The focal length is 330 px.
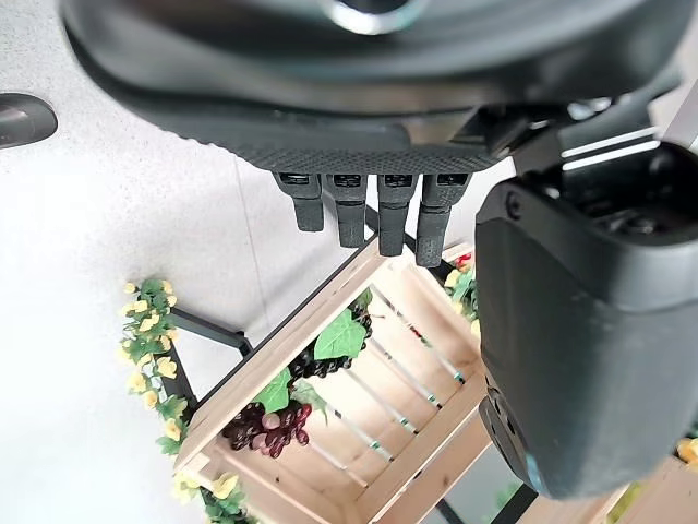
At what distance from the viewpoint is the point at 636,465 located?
0.064 meters

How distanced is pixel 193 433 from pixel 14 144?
0.461m

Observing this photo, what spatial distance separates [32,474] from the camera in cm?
71.9

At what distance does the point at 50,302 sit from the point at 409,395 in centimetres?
65.8

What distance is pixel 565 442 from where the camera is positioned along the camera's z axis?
0.063 metres

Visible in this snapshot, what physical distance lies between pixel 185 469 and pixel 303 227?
0.404 m

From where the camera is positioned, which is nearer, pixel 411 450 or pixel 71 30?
pixel 71 30

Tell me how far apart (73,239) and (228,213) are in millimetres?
257

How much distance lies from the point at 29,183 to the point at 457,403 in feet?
2.491

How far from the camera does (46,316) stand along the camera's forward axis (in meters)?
0.582

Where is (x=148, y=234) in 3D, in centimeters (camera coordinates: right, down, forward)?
(-41.1, -7.4, 61.8)

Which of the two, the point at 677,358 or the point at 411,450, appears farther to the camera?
the point at 411,450

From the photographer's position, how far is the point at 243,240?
0.750 meters

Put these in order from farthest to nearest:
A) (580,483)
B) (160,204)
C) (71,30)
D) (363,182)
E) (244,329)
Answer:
(244,329) → (160,204) → (363,182) → (580,483) → (71,30)

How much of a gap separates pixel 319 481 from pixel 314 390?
6.85 inches

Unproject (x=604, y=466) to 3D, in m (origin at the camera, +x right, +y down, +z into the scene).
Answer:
(0.045, 0.037, 0.063)

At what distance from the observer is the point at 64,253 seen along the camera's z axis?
55.2 centimetres

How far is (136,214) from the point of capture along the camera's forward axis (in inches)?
23.22

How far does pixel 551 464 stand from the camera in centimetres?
6.8

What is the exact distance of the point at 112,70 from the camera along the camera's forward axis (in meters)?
0.046

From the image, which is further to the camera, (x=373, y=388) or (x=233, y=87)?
(x=373, y=388)

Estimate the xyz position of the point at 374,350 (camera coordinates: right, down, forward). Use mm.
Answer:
(11, 127, 543)

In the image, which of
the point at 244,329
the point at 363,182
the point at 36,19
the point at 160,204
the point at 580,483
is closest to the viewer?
the point at 580,483
